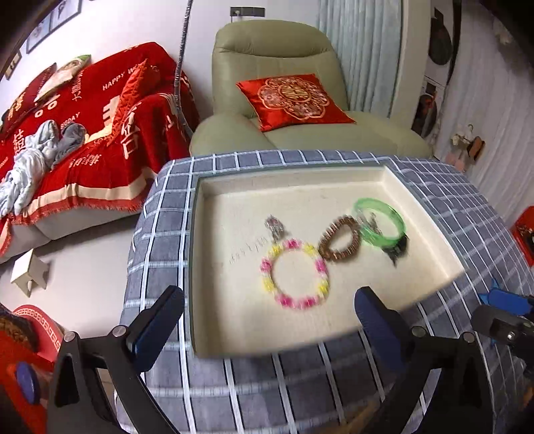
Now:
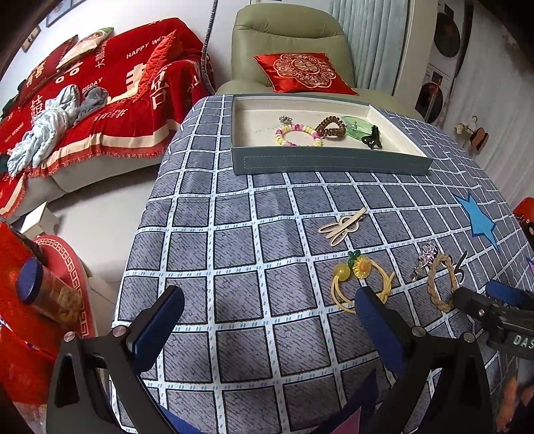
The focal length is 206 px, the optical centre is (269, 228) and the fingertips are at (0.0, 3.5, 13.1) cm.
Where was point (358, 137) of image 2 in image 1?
[377, 245]
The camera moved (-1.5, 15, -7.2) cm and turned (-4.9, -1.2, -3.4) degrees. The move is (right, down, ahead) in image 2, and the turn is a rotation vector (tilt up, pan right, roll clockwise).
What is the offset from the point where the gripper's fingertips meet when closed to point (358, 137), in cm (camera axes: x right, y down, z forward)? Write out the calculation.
Match in image 1: (377, 245)
Lens distortion: too large to triangulate
Depth ≈ 27.8 cm
Right of the camera ≈ 13.9 cm
Down from the camera ≈ -14.1 cm
Offset = (right, down, depth) − fingertips = (13.9, -14.1, 27.8) − (0.0, 3.5, 13.1) = (13.9, -17.6, 14.7) cm
Between the fingers? no
